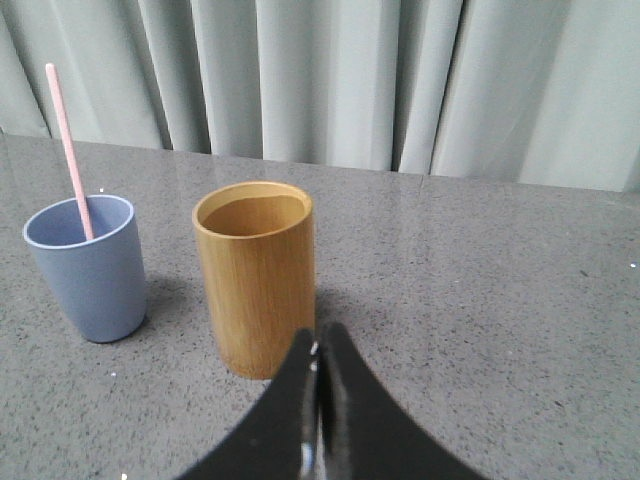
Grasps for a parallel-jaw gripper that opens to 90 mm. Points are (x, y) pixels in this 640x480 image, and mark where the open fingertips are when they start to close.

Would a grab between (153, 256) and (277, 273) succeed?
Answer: No

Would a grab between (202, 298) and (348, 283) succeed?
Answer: No

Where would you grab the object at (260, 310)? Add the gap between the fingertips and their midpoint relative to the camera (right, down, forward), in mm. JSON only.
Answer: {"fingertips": [[192, 250], [319, 237]], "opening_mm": 90, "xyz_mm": [-42, 11, 350]}

